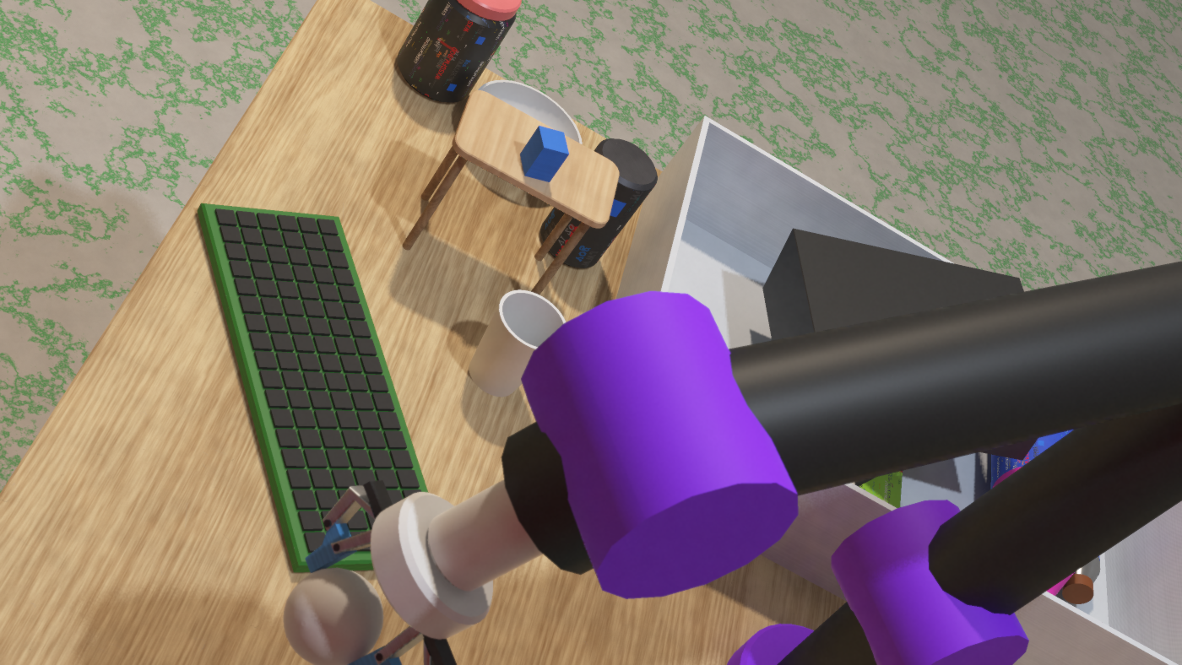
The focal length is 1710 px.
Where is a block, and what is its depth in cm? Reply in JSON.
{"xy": [544, 154], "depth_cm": 147.7}
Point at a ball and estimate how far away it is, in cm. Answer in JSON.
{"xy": [333, 617], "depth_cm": 95.4}
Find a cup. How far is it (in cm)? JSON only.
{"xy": [502, 343], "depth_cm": 145.2}
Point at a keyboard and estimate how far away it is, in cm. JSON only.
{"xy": [309, 369], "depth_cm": 138.8}
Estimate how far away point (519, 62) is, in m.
3.268
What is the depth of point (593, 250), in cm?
164.8
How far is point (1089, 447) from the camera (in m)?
1.202
